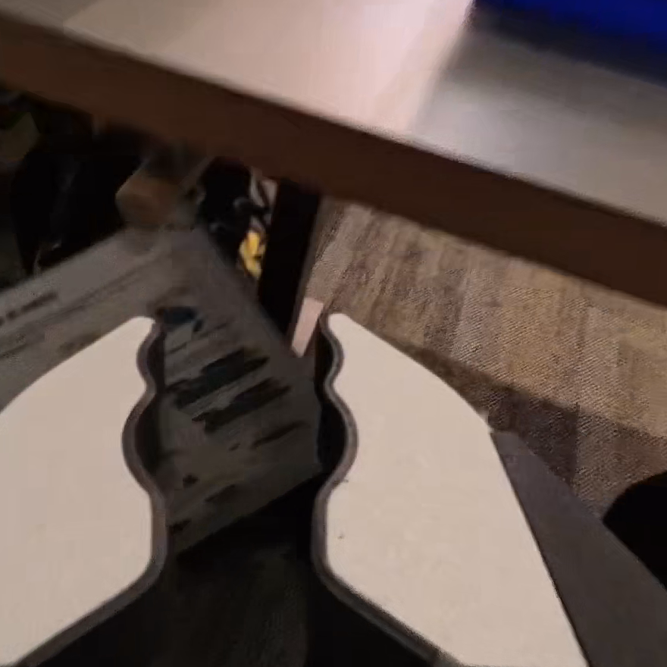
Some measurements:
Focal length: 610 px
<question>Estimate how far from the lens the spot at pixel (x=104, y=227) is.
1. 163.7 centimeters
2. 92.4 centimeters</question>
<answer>2.</answer>
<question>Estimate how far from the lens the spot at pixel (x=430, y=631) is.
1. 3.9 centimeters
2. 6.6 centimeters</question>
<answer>2.</answer>
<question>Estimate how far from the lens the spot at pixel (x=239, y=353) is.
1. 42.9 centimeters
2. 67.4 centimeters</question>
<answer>1.</answer>
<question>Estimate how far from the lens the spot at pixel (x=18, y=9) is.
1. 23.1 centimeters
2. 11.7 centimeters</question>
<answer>1.</answer>
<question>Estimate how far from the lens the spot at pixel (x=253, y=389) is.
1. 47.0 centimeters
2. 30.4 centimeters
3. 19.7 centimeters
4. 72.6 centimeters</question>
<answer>1.</answer>
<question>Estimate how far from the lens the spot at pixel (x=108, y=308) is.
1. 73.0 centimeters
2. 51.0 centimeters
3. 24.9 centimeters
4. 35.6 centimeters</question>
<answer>4.</answer>
